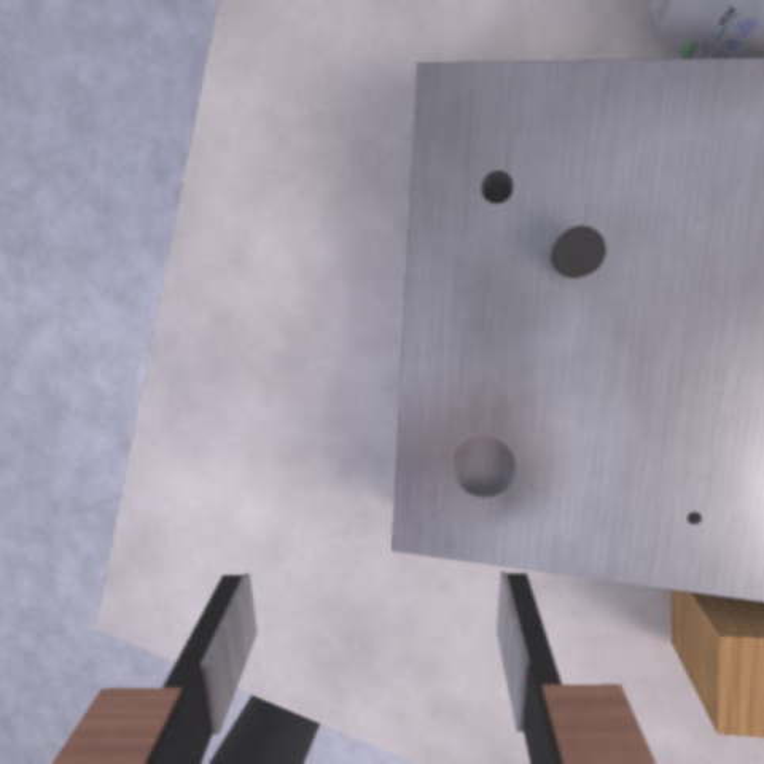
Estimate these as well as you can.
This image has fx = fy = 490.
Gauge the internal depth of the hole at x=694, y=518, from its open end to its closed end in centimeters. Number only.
0.4
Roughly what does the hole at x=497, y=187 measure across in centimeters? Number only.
1.0
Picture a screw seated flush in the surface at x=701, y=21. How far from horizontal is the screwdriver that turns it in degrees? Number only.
1
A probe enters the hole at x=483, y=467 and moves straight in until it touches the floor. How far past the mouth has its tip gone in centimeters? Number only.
0.6
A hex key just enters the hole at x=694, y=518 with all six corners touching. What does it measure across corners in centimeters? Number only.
0.4
